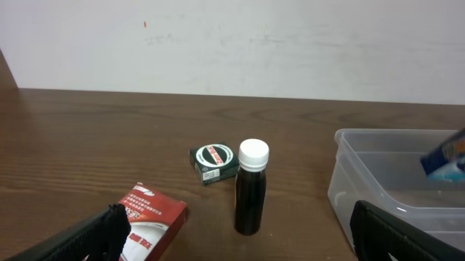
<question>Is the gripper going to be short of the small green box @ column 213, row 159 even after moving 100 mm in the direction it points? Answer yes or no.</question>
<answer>Yes.</answer>
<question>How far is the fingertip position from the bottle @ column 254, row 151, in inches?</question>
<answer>Approximately 5.4 in.</answer>
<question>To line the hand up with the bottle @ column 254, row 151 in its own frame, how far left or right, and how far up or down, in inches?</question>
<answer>Right 0.8 in, then down 1.8 in.</answer>
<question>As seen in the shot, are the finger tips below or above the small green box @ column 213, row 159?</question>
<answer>Below.</answer>
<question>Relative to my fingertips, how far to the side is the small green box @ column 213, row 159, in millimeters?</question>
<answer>Left 30 mm.</answer>
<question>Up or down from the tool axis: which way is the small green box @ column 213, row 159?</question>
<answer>Down.</answer>
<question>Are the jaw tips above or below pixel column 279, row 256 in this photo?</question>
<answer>Above.</answer>
